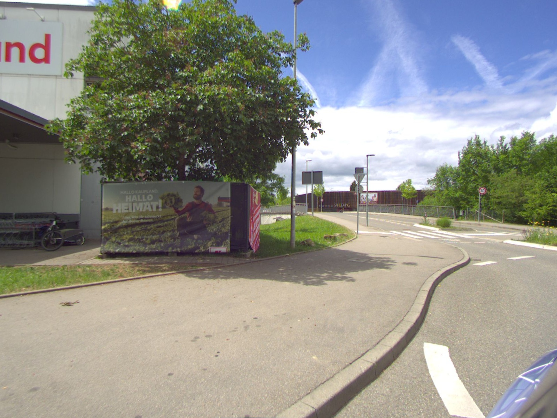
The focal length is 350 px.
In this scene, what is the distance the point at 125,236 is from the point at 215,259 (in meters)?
2.68

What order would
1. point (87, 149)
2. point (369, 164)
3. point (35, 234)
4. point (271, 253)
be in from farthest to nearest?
point (369, 164) > point (35, 234) > point (271, 253) > point (87, 149)

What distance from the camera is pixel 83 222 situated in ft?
49.1

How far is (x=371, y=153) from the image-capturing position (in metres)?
25.4

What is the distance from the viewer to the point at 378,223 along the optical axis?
1127 inches

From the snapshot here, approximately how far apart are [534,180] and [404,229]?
1723cm

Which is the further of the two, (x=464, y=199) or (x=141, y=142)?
(x=464, y=199)

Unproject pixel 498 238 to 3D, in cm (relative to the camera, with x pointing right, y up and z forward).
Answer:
(1157, -149, 1926)

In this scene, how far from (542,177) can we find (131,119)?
106 ft

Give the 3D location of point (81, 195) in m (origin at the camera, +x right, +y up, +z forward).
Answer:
(-8.90, 0.60, 14.94)

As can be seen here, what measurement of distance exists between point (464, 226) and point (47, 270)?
25.3 metres

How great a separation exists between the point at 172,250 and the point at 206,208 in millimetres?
1420

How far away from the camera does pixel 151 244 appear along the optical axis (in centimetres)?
920

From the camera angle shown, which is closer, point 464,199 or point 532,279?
point 532,279

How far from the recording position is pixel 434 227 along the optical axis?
25173 mm

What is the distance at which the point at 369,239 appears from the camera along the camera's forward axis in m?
16.1

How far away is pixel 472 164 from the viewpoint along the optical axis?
39.6 m

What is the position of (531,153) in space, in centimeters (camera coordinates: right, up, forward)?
(2403, 514, 3497)

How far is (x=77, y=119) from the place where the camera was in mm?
8824

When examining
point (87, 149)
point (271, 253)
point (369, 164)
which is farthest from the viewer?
point (369, 164)

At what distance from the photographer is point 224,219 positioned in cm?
957

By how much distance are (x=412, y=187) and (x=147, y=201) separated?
70228mm

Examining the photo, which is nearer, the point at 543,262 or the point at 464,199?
the point at 543,262
